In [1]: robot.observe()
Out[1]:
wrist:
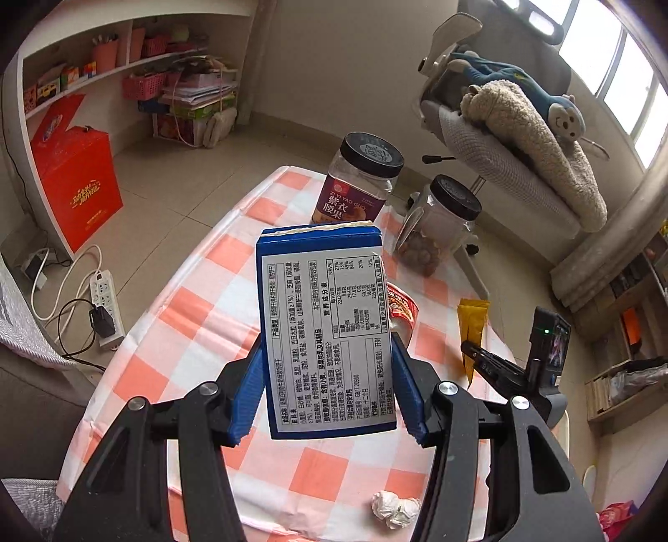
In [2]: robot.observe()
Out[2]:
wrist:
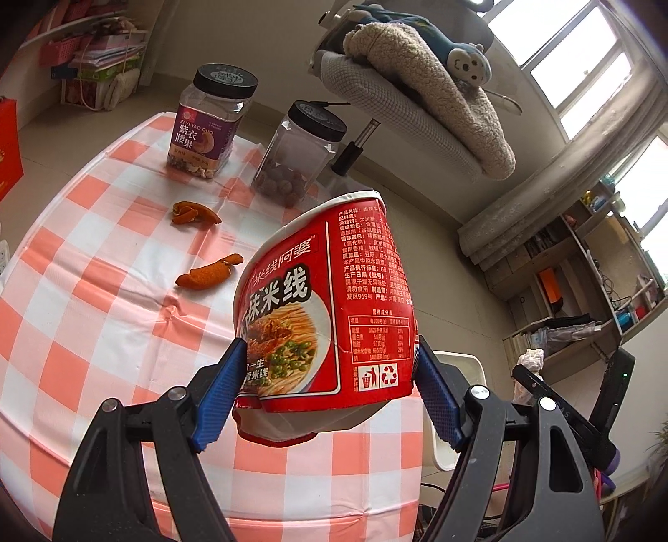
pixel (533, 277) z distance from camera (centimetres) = 132.9
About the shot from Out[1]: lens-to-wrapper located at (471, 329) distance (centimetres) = 32.0
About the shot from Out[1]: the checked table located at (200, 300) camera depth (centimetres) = 30.3
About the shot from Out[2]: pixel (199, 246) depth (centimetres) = 29.6
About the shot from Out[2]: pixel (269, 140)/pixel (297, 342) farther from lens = pixel (269, 140)
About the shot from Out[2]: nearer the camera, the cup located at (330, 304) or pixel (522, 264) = cup located at (330, 304)
